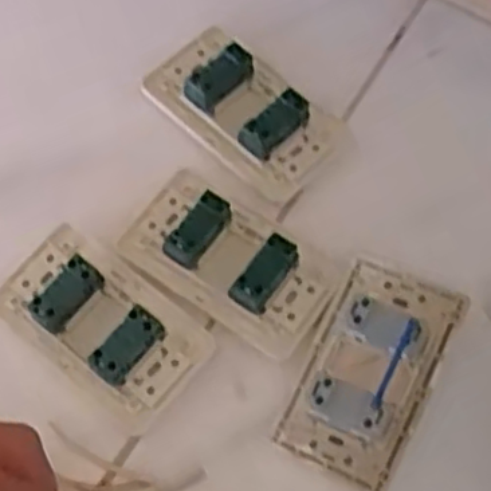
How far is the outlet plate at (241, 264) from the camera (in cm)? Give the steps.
Endpoints: (147, 205), (316, 321)
Actual size ≈ 11.7 cm
Size in pixels = √((316 − 147)² + (321 − 205)²) = 205 px
Focal length ≈ 840 px
Depth = focal length × actual size ÷ size in pixels = 840 × 11.7 ÷ 205 = 47.9 cm
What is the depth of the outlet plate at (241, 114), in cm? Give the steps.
Endpoints: (166, 59), (313, 173)
Actual size ≈ 11.3 cm
Size in pixels = √((313 − 166)² + (173 − 59)²) = 186 px
Depth = focal length × actual size ÷ size in pixels = 840 × 11.3 ÷ 186 = 51.0 cm
